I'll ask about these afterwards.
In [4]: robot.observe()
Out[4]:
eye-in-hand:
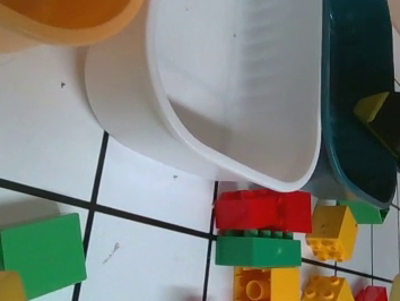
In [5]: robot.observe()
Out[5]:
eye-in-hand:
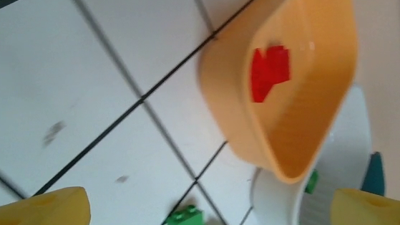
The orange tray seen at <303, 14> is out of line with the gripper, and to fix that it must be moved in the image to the left.
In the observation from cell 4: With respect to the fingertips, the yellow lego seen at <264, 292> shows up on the right side of the frame.
